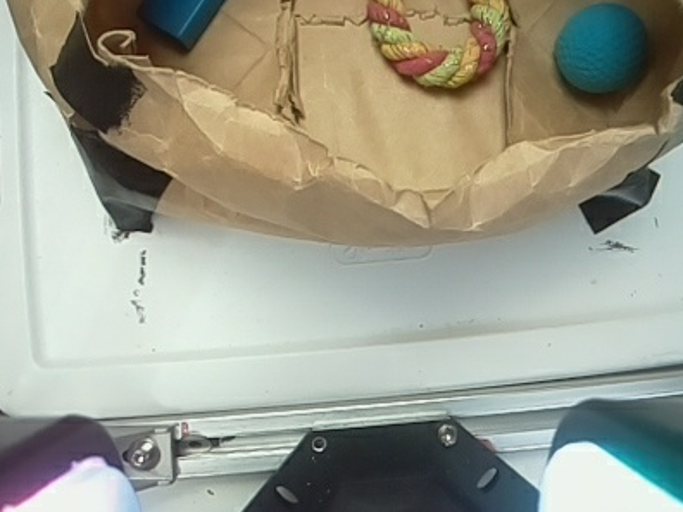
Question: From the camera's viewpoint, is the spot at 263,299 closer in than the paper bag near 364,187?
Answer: no

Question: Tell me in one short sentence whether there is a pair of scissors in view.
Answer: No, there are no scissors in view.

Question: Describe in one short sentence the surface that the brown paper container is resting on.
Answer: It is resting on a smooth white surface with a raised edge and a few black marks.

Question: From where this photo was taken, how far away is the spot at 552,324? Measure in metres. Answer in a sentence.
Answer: Seen from the camera, the spot at 552,324 lies at a depth of 0.283 m.

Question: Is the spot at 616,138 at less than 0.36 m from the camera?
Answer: yes

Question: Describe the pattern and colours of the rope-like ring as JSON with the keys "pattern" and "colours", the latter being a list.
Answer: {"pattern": "twisted strands", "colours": ["red", "yellow", "green"]}

